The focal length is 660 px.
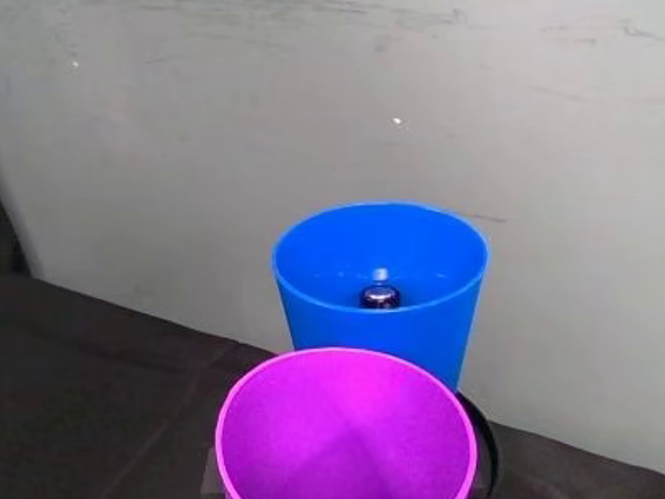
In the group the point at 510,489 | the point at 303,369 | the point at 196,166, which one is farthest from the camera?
the point at 196,166

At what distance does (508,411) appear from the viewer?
77.3cm

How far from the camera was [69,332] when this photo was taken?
0.449 meters

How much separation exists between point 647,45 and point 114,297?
2.577 ft

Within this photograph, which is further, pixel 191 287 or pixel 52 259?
pixel 52 259

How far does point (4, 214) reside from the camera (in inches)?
37.54

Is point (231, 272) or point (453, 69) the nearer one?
point (453, 69)

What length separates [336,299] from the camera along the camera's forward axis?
22.1 cm

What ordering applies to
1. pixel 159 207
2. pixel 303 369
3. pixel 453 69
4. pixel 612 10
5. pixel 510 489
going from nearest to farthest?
pixel 303 369, pixel 510 489, pixel 612 10, pixel 453 69, pixel 159 207

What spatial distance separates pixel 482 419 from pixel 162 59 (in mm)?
589

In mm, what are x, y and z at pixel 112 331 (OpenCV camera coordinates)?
(-153, 57, 449)

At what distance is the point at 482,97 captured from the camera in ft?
1.920

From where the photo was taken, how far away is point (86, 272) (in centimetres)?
99.0

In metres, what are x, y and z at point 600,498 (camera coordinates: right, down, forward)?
(0.129, 0.120, 0.324)

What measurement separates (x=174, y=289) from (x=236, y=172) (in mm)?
245

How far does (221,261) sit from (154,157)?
0.510 ft

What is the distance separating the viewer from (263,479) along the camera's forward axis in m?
0.152

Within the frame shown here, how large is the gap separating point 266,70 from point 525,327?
375 mm

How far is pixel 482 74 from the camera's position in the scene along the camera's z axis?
1.885 ft

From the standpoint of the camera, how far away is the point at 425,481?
5.91 inches

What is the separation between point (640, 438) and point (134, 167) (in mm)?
658

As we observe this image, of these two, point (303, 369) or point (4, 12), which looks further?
point (4, 12)

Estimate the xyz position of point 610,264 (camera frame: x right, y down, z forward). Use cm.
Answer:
(25.4, 1.4, 61.7)
